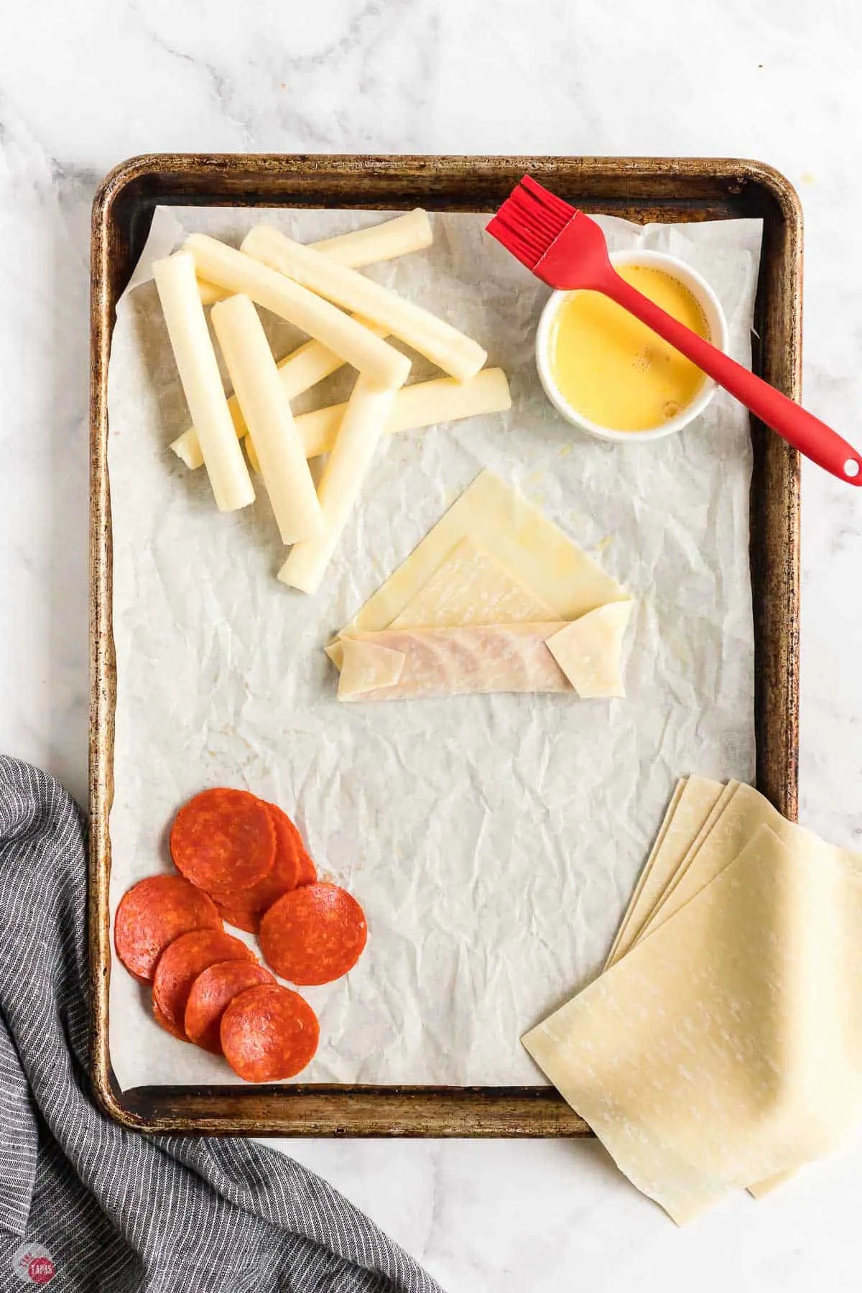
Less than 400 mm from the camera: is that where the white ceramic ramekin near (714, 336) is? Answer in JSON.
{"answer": false}

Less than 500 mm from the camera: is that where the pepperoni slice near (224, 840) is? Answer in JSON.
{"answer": false}

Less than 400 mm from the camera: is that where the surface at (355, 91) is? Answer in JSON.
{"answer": false}

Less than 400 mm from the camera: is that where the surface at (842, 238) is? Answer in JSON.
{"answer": false}

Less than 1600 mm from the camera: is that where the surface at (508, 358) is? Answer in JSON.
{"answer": true}

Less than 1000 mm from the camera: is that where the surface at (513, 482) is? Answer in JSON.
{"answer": true}

